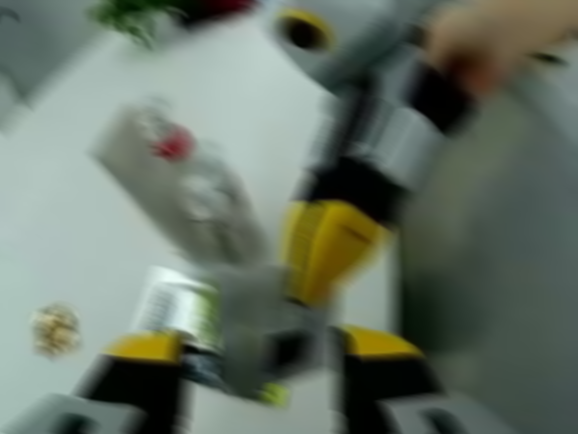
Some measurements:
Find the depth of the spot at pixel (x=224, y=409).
24.0 cm
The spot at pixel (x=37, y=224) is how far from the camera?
41.6 cm
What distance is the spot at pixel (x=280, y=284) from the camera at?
13.9 cm
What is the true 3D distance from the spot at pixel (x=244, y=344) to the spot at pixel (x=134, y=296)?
24.9 cm
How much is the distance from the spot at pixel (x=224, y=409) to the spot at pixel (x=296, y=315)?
17.2 cm
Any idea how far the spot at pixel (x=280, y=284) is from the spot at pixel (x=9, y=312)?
45.7 cm
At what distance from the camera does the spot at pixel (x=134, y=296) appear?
32.1 cm
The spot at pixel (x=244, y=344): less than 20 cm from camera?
Yes
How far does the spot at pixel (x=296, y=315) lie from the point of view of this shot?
14.3 cm
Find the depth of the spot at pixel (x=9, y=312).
31.1 cm
